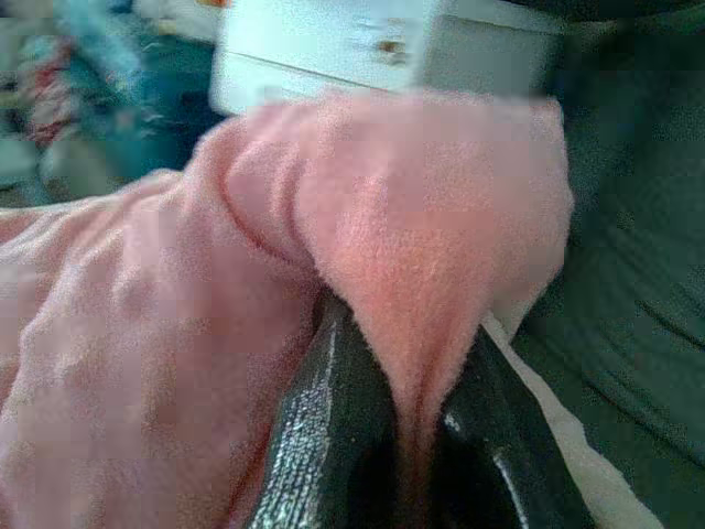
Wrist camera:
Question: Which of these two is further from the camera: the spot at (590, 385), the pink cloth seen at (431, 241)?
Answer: spot at (590, 385)

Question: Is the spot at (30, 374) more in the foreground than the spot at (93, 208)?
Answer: Yes.

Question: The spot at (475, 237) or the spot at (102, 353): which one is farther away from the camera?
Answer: spot at (102, 353)

